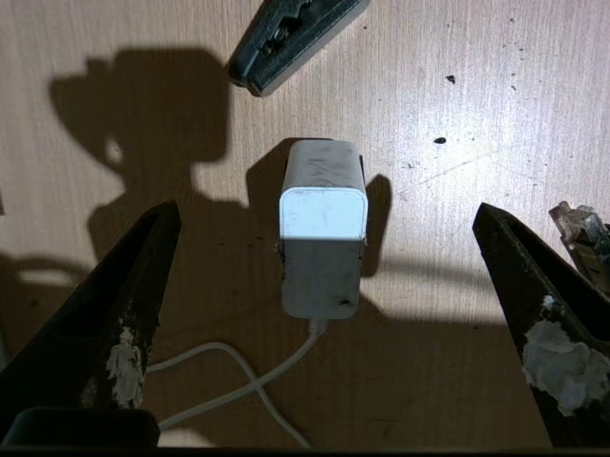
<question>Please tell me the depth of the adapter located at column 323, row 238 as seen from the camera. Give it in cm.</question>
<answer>13.6cm</answer>
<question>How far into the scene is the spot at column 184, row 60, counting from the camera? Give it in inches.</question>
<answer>7.1in</answer>
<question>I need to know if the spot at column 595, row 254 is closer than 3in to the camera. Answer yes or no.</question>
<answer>no</answer>
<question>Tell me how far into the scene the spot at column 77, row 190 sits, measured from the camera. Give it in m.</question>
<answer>0.195m</answer>
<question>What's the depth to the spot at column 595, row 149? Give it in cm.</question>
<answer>17.8cm</answer>
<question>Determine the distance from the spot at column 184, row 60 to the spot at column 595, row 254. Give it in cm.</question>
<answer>19.2cm</answer>
